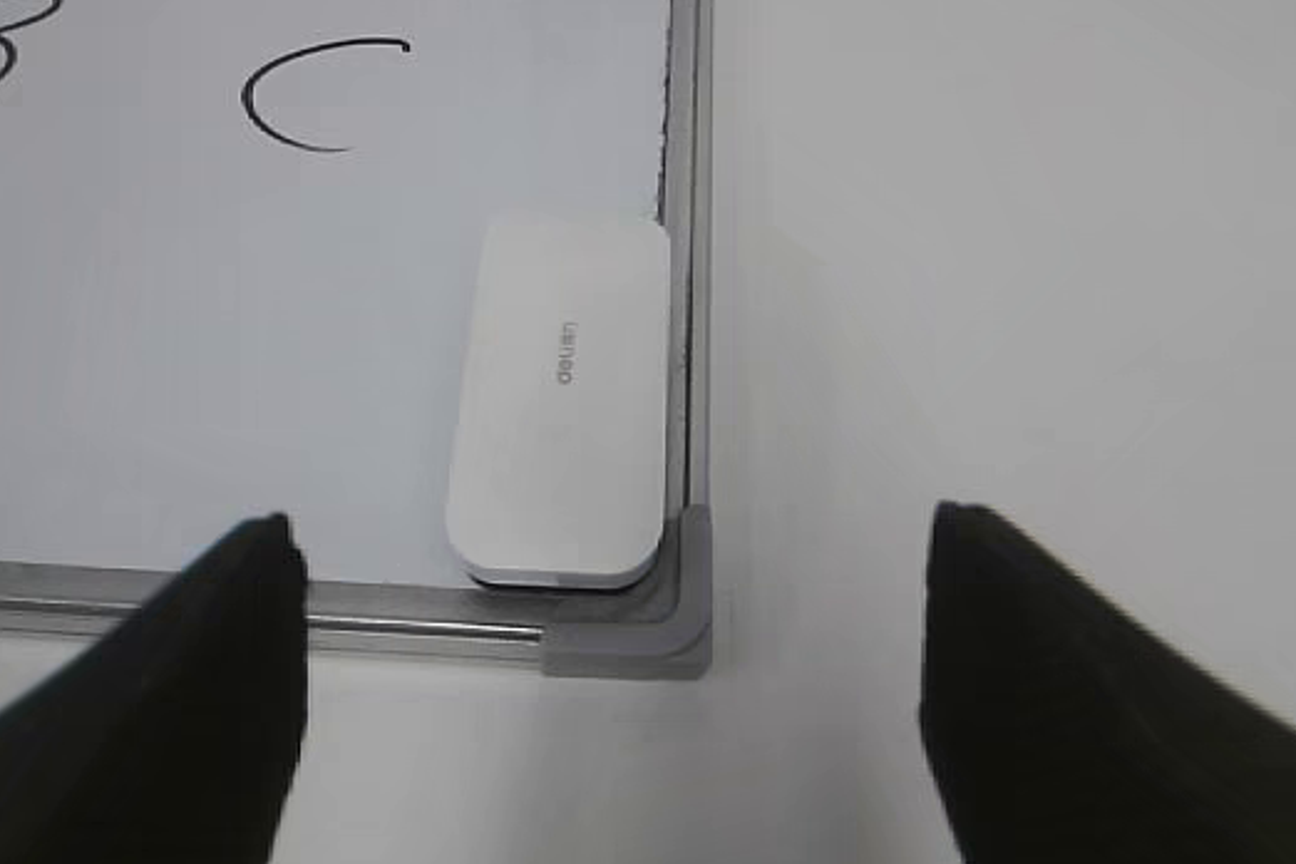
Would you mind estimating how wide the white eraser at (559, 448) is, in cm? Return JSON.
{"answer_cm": 5.9}
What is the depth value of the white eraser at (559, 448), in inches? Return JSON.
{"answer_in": 13.5}
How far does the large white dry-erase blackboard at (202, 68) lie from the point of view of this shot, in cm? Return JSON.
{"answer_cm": 47.9}
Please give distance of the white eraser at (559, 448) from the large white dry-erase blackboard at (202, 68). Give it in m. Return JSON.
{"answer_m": 0.242}
